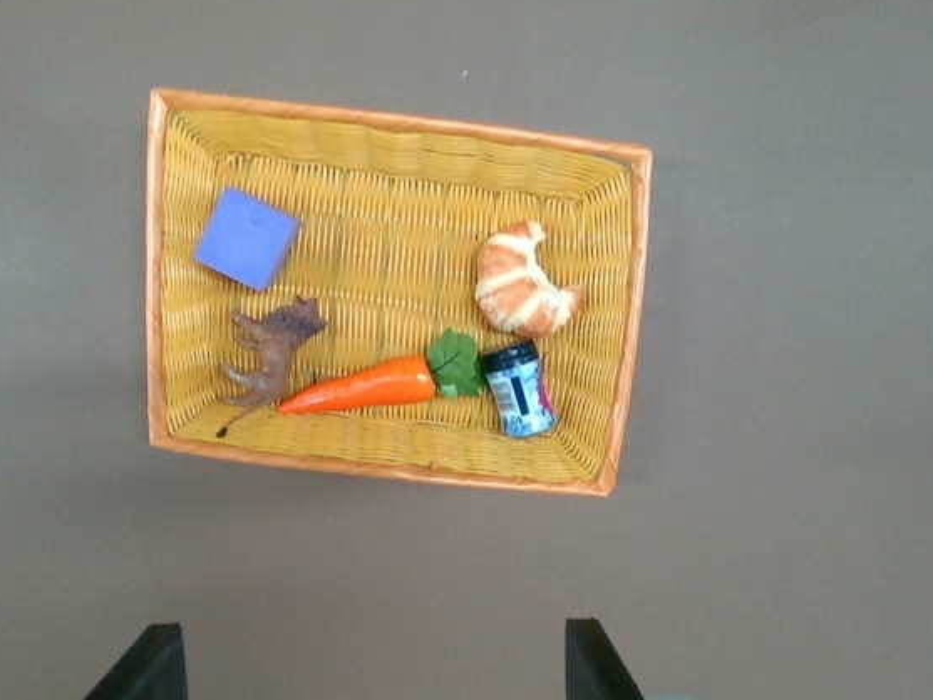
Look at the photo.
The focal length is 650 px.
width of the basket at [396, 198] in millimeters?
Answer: approximately 394 mm
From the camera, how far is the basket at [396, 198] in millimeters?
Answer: approximately 565 mm
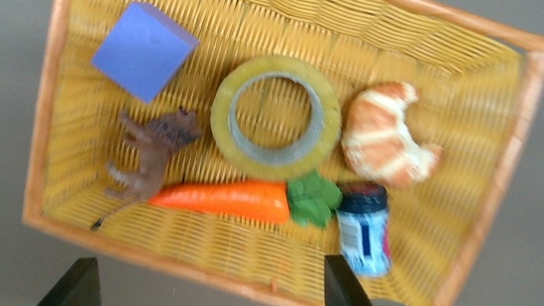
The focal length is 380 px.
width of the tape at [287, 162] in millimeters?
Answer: approximately 112 mm
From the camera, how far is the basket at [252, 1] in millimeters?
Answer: approximately 354 mm
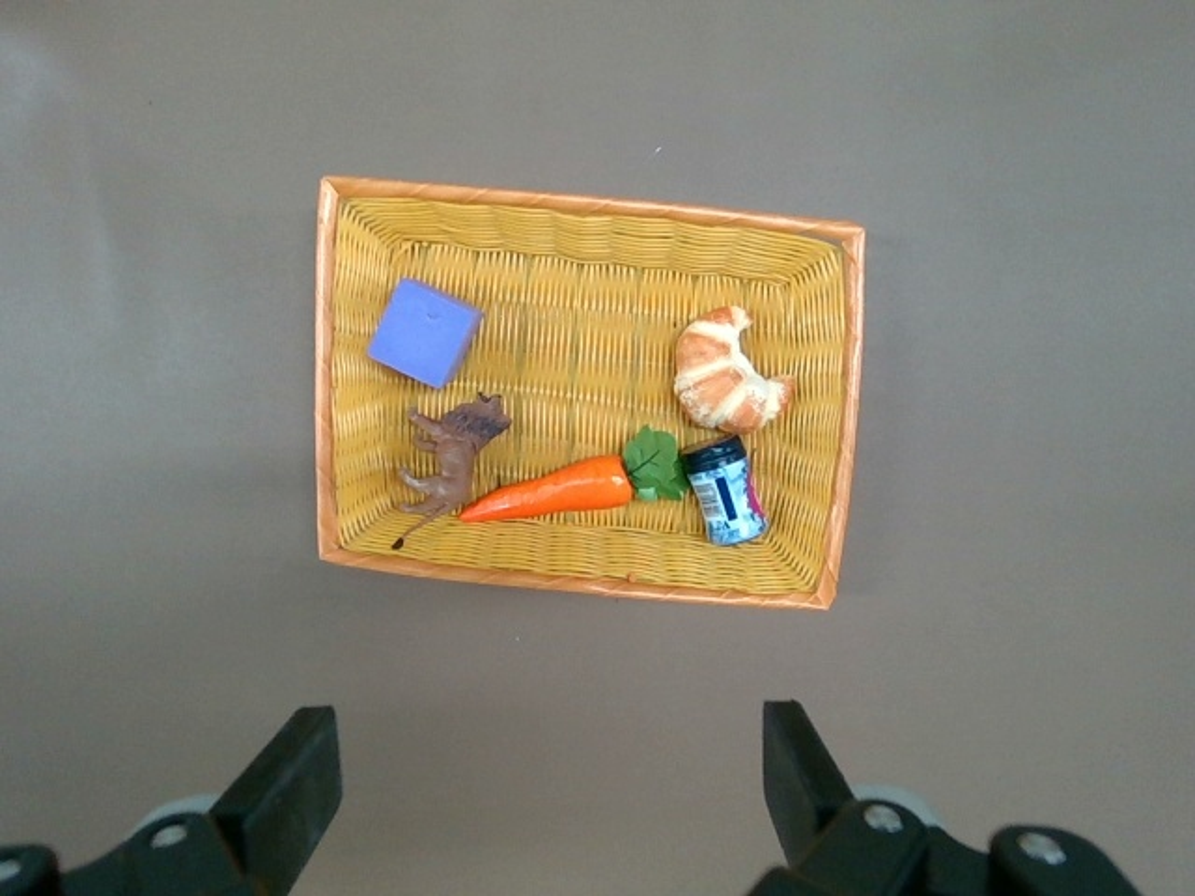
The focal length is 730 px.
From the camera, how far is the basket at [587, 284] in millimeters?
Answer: approximately 579 mm
